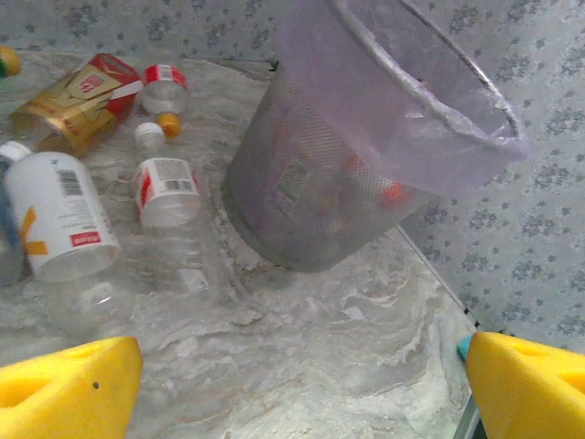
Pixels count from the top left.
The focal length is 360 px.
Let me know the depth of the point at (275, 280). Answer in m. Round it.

0.45 m

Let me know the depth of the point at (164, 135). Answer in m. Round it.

0.43 m

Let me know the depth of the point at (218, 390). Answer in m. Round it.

0.34 m

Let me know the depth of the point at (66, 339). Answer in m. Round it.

0.30 m

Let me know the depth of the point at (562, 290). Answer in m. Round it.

0.61 m

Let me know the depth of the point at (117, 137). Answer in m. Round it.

0.44 m

